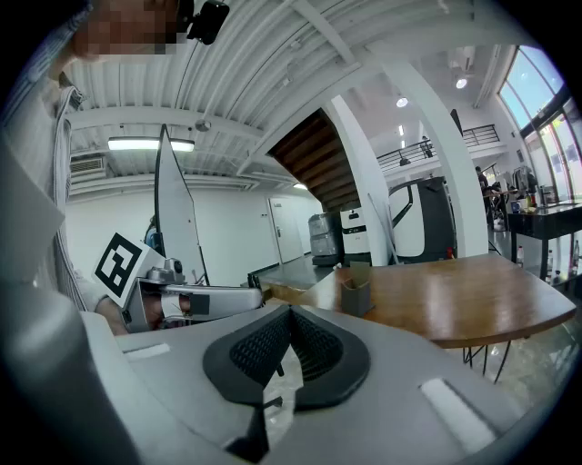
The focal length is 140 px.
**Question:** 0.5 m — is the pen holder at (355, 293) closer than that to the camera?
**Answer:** Yes

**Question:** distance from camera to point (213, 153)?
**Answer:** I'd say 2.06 m.

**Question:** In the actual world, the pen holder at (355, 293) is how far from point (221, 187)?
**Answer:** ~3.37 m

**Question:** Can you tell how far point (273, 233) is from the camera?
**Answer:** Depth: 3.69 m.

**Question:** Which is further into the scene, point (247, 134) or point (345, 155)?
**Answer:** It's point (345, 155).

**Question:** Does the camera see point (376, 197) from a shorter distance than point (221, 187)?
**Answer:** Yes

